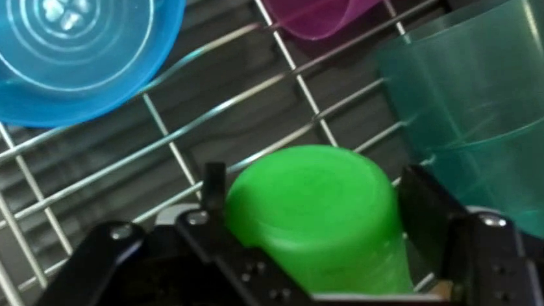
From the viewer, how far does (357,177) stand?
160 millimetres

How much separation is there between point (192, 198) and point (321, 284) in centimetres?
15.0

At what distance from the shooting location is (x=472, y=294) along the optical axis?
9.4 cm

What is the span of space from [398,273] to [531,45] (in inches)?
6.21

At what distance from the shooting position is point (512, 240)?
0.122 meters

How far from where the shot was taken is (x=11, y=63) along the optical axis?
0.226 m

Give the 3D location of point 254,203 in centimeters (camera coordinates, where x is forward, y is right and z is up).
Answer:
(15.4, -0.6, -1.6)

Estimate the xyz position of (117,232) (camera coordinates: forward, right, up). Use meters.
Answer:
(0.111, -0.037, -0.019)

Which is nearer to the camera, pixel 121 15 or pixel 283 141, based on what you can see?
pixel 121 15

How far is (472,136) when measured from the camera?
0.261 meters

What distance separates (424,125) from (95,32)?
0.187 m

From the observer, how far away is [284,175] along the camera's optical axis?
16.1cm

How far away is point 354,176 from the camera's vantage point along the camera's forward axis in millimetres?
160

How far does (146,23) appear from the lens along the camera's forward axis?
0.238m

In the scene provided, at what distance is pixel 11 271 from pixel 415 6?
0.307 metres

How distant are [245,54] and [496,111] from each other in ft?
0.470

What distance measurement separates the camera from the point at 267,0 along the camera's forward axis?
29.4 centimetres

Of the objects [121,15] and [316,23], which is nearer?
[121,15]

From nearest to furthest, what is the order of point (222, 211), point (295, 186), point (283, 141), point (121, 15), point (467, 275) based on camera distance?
point (467, 275), point (222, 211), point (295, 186), point (121, 15), point (283, 141)

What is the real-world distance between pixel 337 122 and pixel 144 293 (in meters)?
0.223

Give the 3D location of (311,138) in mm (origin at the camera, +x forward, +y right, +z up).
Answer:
(311, 25, 10)

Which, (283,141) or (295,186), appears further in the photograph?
(283,141)

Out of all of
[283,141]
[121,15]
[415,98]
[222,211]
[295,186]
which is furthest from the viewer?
[283,141]
